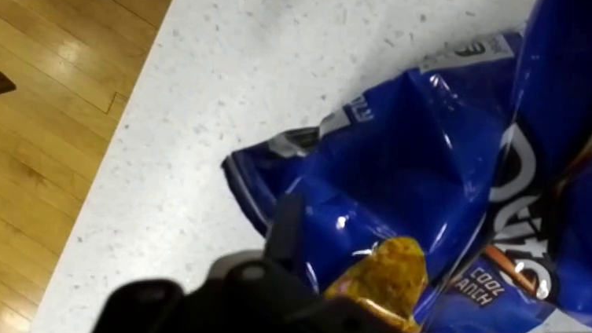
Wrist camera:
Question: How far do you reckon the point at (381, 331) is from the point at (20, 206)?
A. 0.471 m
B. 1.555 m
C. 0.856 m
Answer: B.

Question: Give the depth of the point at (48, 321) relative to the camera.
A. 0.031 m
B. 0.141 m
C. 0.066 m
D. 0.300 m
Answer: D.

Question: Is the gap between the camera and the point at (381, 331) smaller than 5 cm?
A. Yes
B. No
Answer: B.

